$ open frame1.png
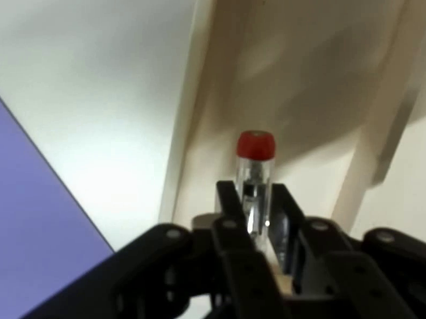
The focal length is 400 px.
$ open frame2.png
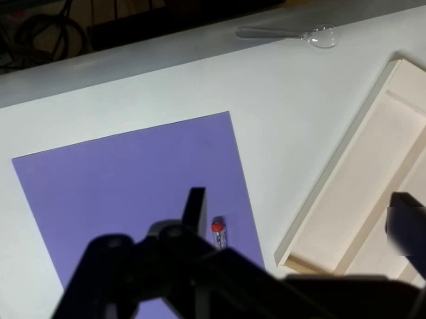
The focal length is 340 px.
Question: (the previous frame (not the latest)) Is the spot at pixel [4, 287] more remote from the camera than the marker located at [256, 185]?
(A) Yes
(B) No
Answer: A

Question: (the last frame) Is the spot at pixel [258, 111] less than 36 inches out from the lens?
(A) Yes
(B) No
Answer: A

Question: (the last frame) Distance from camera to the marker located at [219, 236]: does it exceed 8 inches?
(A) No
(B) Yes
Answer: B

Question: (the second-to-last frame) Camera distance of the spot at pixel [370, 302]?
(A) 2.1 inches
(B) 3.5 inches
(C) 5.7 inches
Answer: B

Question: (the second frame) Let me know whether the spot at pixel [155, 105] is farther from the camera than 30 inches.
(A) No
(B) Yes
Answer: A

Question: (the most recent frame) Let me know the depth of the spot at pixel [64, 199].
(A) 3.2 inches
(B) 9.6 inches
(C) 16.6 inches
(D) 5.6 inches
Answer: C

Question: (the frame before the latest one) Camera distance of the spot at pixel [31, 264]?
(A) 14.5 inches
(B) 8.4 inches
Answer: B

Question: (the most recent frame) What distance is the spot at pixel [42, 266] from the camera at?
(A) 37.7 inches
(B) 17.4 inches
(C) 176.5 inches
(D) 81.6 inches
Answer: B

